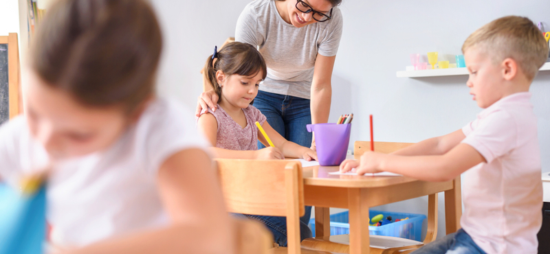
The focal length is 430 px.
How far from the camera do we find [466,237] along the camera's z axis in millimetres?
946

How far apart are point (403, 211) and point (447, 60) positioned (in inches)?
35.8

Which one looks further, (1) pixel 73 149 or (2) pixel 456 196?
(2) pixel 456 196

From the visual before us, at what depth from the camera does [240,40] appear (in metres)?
1.61

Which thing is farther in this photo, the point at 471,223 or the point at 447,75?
the point at 447,75

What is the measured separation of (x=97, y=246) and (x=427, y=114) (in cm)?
237

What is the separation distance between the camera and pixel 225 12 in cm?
302

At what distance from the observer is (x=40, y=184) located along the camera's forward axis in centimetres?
34

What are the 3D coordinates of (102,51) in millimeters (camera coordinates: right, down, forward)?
(-133, -58, 329)

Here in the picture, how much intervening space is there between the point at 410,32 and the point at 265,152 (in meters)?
1.56

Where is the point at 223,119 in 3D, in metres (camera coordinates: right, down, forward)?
(-0.18, -0.03, 1.52)

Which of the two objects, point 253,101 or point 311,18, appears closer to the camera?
point 311,18

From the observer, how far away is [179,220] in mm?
352

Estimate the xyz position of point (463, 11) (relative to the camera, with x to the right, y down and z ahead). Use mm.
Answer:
(1016, -624, 2314)

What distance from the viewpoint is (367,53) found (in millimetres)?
2594

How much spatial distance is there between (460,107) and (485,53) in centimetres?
152

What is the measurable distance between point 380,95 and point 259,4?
1203 millimetres

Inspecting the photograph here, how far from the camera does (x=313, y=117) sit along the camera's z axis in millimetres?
1742

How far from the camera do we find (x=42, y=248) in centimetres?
33

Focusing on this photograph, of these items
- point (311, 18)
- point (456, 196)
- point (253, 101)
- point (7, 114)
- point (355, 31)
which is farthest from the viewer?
point (355, 31)

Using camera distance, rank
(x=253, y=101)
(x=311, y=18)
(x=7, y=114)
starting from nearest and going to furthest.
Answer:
(x=311, y=18), (x=253, y=101), (x=7, y=114)

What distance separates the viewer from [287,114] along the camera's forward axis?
179 centimetres

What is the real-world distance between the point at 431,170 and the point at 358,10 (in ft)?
6.31
